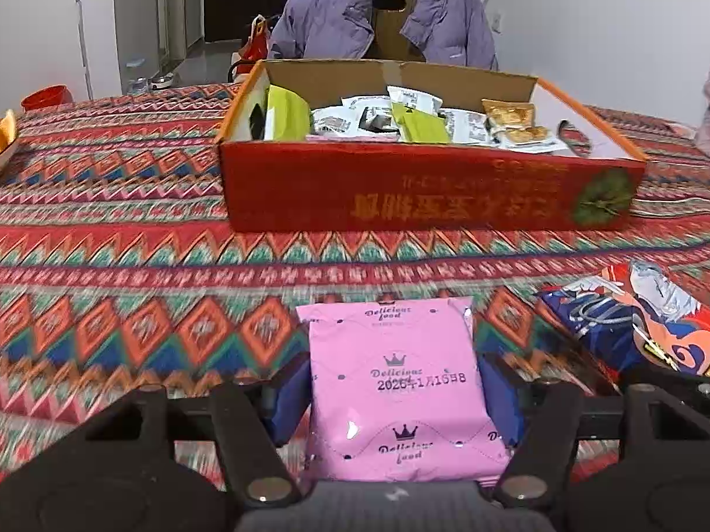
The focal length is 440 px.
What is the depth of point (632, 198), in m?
0.328
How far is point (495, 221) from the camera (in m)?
0.320
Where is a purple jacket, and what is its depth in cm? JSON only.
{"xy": [338, 12], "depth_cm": 101.4}
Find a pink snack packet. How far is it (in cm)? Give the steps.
Pixel: (397, 380)
Endpoints: (312, 397), (482, 389)
Span in pixels = √((482 − 312)² + (397 − 389)²) = 170 px
Physical span ≈ 5.3 cm
Distance from the camera = focal length × physical span / span in pixels = 440 × 5.3 / 170 = 13.7 cm
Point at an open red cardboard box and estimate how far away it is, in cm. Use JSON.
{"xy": [432, 193], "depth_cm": 29.3}
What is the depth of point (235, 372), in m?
0.204
